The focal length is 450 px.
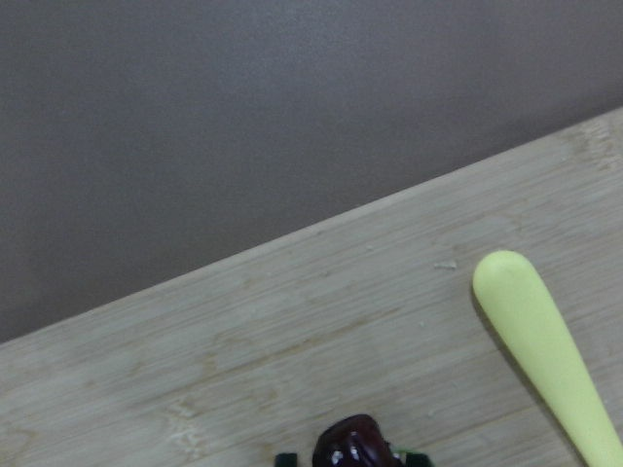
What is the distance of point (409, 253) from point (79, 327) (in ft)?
0.397

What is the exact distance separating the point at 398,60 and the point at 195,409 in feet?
0.503

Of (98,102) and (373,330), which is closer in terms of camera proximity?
(373,330)

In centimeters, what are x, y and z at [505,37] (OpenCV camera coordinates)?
(7.7, -7.8, 18.0)

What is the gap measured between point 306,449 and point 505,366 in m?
0.075

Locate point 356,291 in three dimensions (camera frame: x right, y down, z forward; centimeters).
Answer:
(1.5, 2.1, 15.9)

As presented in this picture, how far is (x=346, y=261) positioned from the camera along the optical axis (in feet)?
0.523

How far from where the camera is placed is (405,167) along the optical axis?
178 millimetres

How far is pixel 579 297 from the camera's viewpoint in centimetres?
15.5

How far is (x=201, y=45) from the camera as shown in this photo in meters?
0.184

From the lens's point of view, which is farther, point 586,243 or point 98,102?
point 98,102

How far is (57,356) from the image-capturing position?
0.161 metres

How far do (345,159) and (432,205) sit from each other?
0.134 ft

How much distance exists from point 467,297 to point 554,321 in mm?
28

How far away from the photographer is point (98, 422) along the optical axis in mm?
159

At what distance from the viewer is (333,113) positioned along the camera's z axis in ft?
0.593

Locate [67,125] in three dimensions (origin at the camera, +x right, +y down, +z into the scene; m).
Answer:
(-0.101, -0.044, 0.185)

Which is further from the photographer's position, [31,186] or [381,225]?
[31,186]

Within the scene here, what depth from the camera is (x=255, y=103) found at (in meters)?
0.182

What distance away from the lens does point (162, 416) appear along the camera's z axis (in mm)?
159
